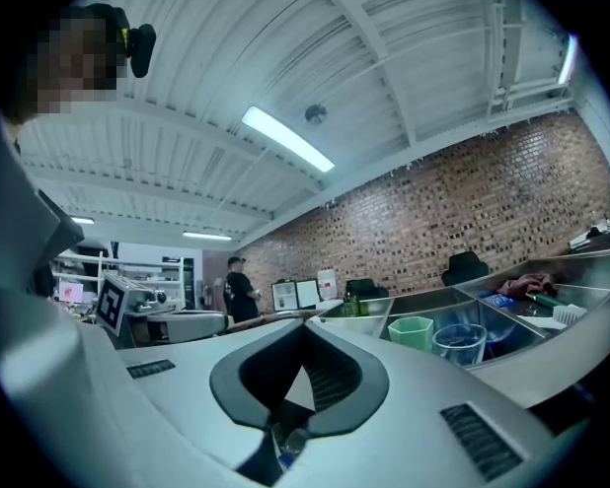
nearer of the spot at pixel <174, 291> and the spot at pixel <259, 109>:
the spot at pixel <259, 109>
the spot at pixel <323, 263> vs the spot at pixel <422, 274> nearer:
the spot at pixel <422, 274>
nearer item, the spot at pixel <175, 248> vs the spot at pixel <297, 171>:
the spot at pixel <297, 171>
the spot at pixel <178, 170> camera distance:
2.59 metres
point-to-point distance the spot at pixel <175, 248>–the spot at pixel <178, 170>:
4.62 metres
